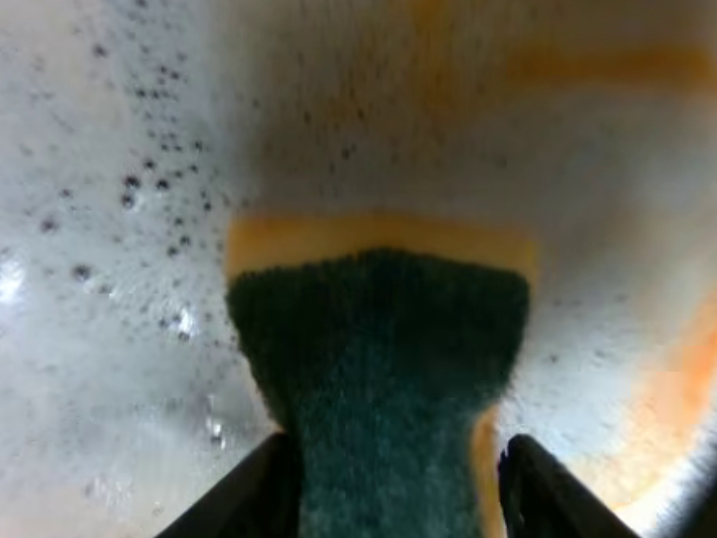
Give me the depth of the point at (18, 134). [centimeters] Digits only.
10.0
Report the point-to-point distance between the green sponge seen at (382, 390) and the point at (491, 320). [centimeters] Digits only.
2.6
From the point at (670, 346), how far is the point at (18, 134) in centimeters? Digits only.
13.2
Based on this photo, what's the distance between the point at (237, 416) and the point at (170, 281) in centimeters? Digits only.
3.2
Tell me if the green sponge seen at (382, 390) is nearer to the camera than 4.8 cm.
No
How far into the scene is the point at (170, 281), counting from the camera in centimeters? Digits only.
10.7
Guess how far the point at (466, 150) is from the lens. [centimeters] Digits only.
9.4
